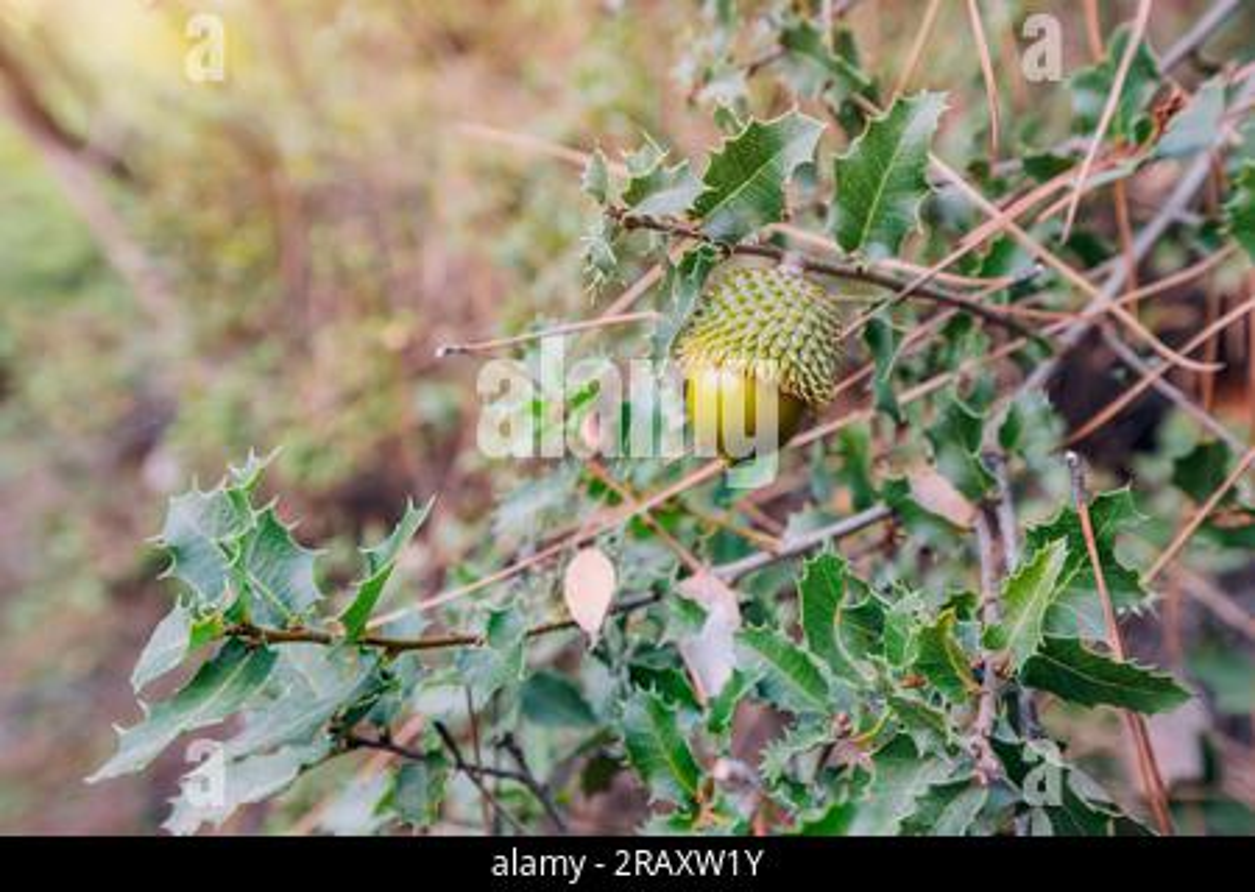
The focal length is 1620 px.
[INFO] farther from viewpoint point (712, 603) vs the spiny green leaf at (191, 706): point (712, 603)
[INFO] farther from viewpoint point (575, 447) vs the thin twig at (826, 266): point (575, 447)
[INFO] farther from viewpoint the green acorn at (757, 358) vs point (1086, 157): point (1086, 157)
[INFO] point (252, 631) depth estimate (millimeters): 203
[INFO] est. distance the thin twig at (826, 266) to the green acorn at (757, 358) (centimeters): 2.0
